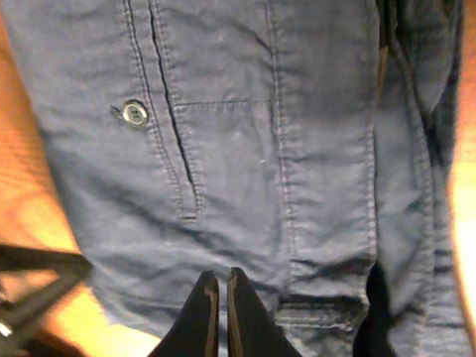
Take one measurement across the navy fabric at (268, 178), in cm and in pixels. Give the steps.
Actual size ≈ 24.1 cm
Edges: (54, 178), (445, 178)
Size in the image = 445 - 54 = 391 px
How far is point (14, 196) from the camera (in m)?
0.336
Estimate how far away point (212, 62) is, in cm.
15.6
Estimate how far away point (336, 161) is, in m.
0.153
